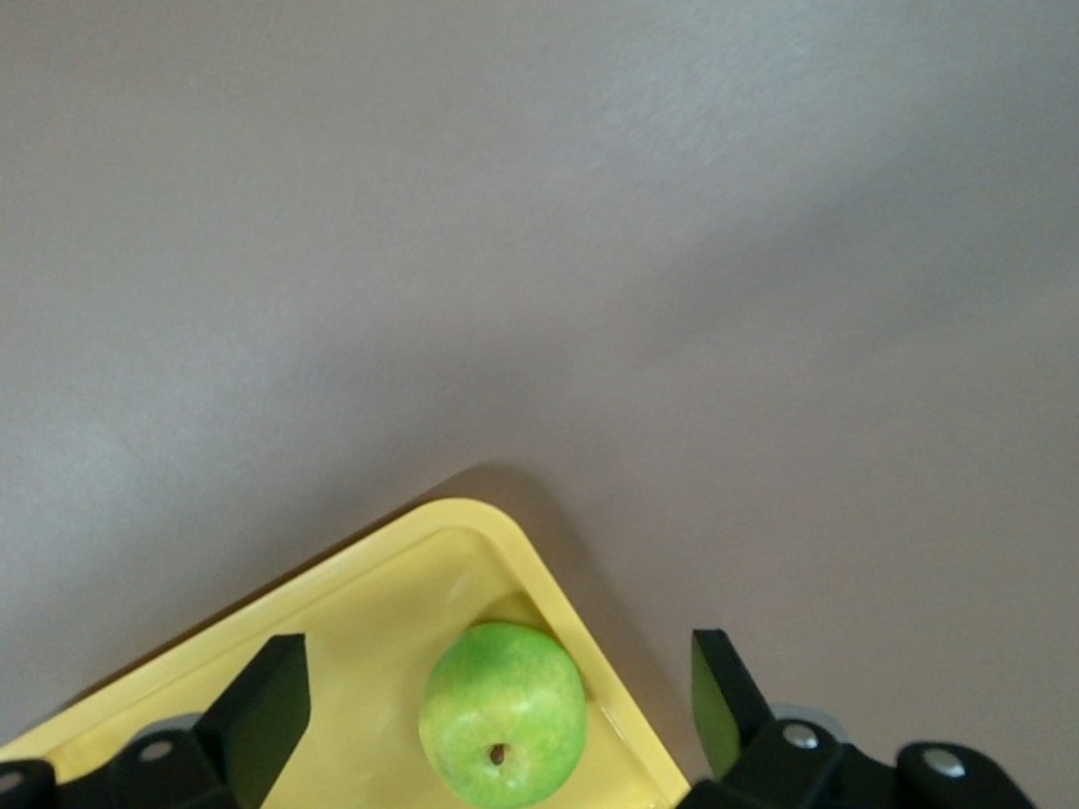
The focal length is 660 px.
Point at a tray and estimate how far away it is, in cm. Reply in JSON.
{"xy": [338, 590], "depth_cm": 34.5}
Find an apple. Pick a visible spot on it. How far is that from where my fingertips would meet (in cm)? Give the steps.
Where the fingertips would meet: pixel (500, 644), depth ≈ 16.4 cm
Apple: pixel (504, 713), depth ≈ 29.1 cm
Ahead = object depth - fingertip depth = 29.1 - 16.4 = 12.7 cm
Right of the fingertips ≈ -0.6 cm
Down from the fingertips ≈ 7.8 cm
Straight-line distance = √(ahead² + right² + down²) = √(12.7² + (-0.6)² + 7.8²) = 14.9 cm
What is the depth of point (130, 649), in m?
0.361
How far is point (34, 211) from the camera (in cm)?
30.3
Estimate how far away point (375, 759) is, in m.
0.373
